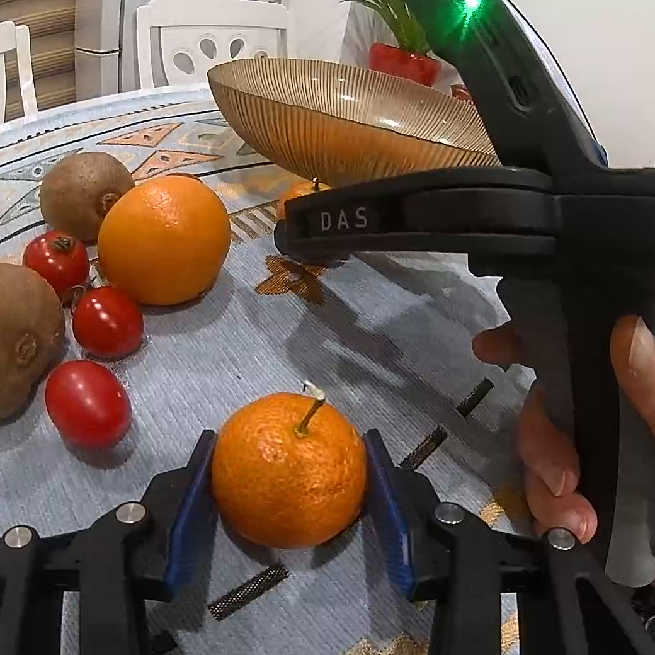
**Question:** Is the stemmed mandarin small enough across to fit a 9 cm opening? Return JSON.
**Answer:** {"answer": true}

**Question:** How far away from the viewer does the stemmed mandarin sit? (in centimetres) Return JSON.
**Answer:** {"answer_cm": 9.1}

